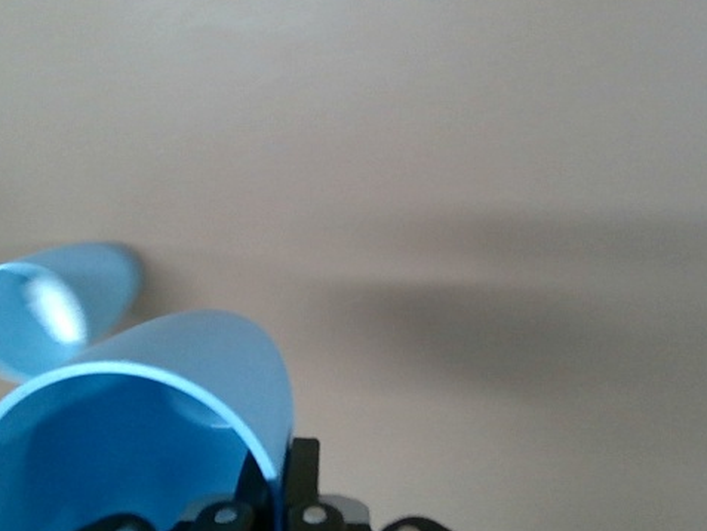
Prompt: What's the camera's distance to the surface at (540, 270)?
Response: 410 mm

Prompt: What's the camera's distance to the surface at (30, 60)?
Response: 397 mm

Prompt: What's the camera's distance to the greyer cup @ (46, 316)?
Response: 405 mm

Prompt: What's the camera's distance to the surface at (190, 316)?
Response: 196 mm

